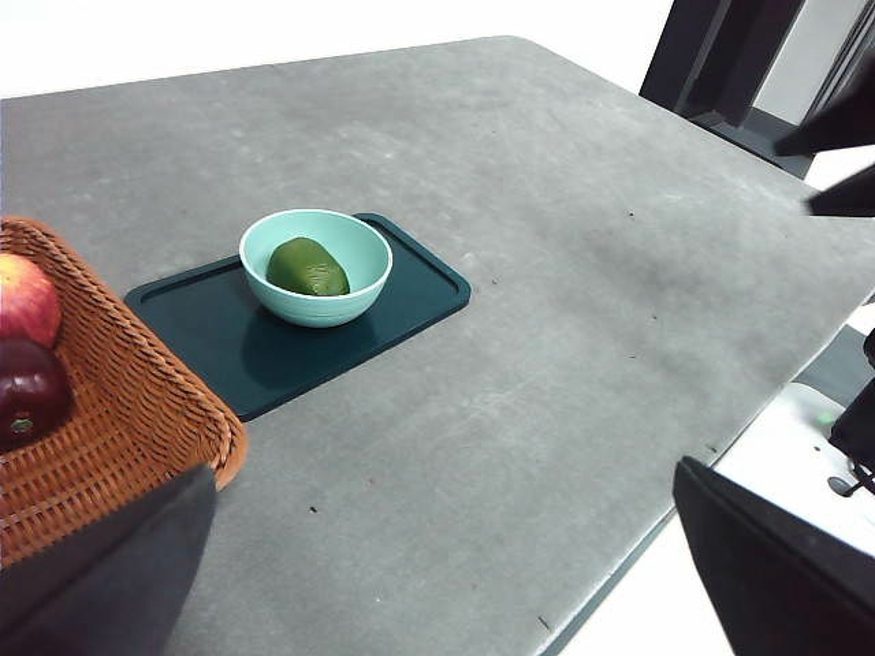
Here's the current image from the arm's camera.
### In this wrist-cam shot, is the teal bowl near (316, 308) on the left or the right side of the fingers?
Left.

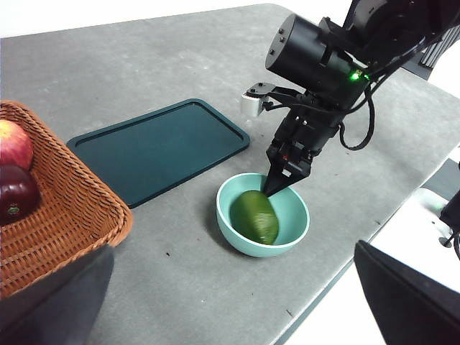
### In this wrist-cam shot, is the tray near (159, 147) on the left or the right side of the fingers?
Left.

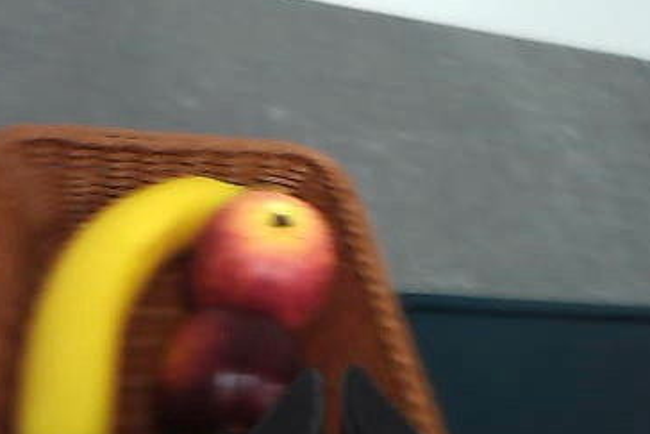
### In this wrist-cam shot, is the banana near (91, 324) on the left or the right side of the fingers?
Left.

